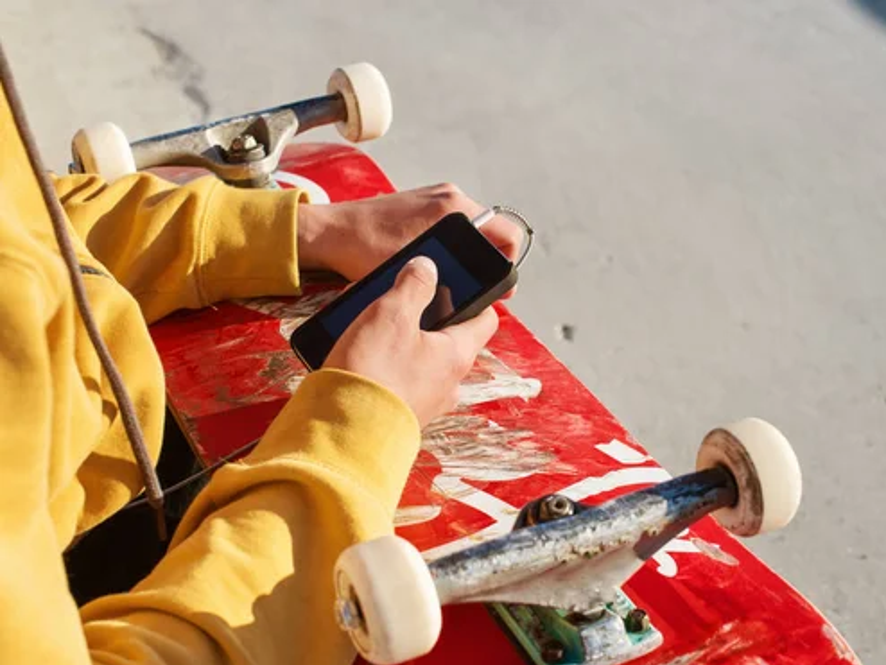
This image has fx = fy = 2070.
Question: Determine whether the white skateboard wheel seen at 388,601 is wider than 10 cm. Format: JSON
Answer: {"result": false}

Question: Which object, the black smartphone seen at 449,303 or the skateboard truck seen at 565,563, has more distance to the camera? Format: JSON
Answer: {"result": "black smartphone"}

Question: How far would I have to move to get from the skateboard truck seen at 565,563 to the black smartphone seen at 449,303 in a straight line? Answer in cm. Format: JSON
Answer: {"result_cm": 20.3}

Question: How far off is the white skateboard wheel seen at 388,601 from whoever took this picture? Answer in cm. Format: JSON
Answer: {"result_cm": 80.3}

